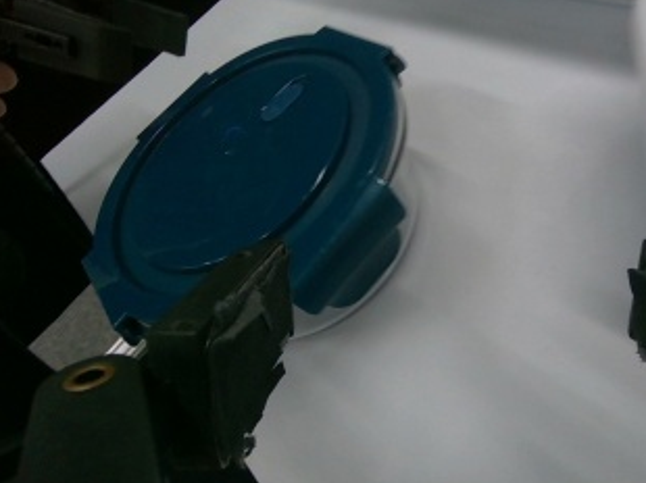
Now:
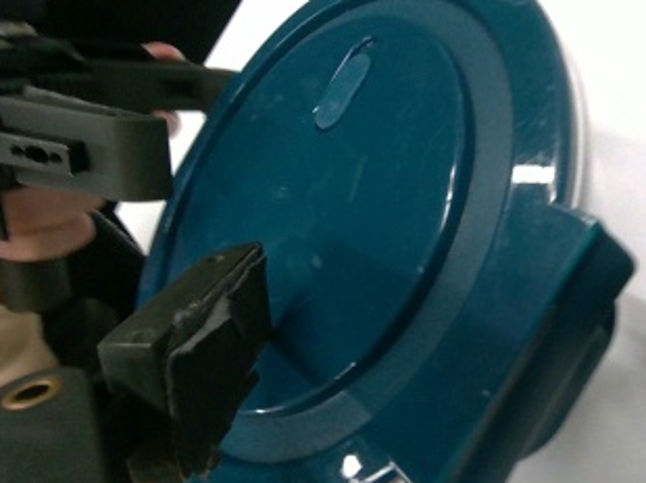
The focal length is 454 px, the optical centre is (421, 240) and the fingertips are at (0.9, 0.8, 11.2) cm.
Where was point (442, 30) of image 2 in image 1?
[348, 84]
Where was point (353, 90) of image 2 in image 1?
[288, 103]
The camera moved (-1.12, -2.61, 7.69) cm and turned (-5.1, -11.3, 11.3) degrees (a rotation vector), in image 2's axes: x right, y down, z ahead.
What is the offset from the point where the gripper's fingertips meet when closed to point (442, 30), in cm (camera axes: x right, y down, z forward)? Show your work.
Match in image 1: (348, 84)
Lens distortion: small
Corrected for the turn = (348, 84) rotated by (5.1, 11.3, -11.3) degrees = (403, 50)
Shift in x = 403 - 442 = -39 px
Pixels from centre = 403 - 421 = -18 px
Depth = (focal length · move right - pixels from centre · move ahead) / shift = (454 · (-1.12) - (-18) · 7.69) / (-39) = (-508.48 - (-138.42)) / (-39) = -370.06 / (-39) = 9.5 cm
Right of the camera = (x - centre x) · depth / focal length = (442 - 421) · 9.5 / 454 = 0.4 cm
Down from the camera = (y - centre y) · depth / focal length = (30 - 240) · 9.5 / 454 = -4.4 cm
From the fingertips = (right, down, depth) - fingertips = (0.4, -4.4, 9.5) - (0.9, 0.8, 11.2) = (-0.5, -5.2, -1.7) cm
Would the fingertips close on that exact spot? no
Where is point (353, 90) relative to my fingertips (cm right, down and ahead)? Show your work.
Match in image 1: (288, 103)
Lens distortion: small
Corrected for the turn = (288, 103) rotated by (5.1, 11.3, -11.3) degrees = (351, 85)
Shift in y = 85 - 90 = -5 px, too small to triangulate
Estimated depth ≈ 10.6 cm
Right of the camera = (x - centre x) · depth / focal length = (353 - 421) · 10.6 / 454 = -1.6 cm
Down from the camera = (y - centre y) · depth / focal length = (90 - 240) · 10.6 / 454 = -3.5 cm
From the fingertips = (right, down, depth) - fingertips = (-1.6, -3.5, 10.6) - (0.9, 0.8, 11.2) = (-2.5, -4.3, -0.6) cm
Would the fingertips close on that exact spot? no
